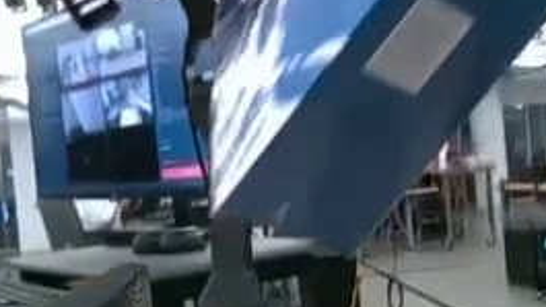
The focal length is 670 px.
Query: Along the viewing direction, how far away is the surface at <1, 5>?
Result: About 528.8 centimeters from the camera.
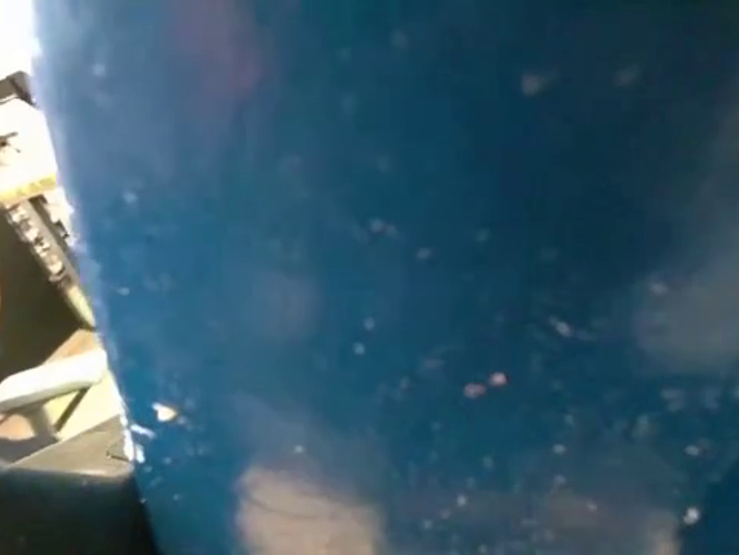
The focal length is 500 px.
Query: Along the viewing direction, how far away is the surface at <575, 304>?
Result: About 4.8 centimeters from the camera.
